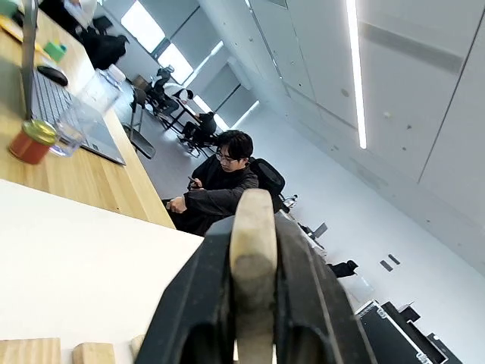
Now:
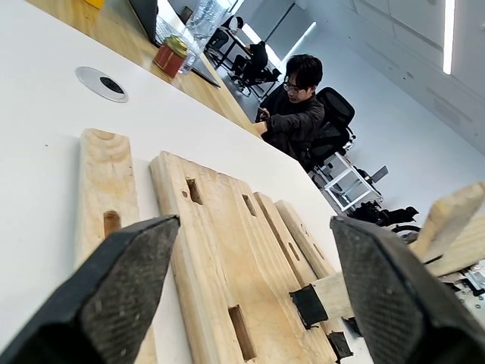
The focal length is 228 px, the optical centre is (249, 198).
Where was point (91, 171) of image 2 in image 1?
out of view
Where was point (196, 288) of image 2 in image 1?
out of view
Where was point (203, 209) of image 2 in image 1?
out of view
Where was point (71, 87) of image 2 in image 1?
out of view
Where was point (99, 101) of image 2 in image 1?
out of view
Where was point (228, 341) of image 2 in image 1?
out of view
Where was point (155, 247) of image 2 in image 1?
on the gripper
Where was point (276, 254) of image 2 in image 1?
out of view
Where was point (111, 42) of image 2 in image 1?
out of view
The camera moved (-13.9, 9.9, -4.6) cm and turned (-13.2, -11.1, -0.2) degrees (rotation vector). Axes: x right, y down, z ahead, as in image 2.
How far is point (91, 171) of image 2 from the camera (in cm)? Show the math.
In image 1: out of view, so can't triangulate
Depth ≈ 16.3 cm
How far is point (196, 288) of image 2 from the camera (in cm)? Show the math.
In image 1: out of view, so can't triangulate
Depth ≈ 15.9 cm
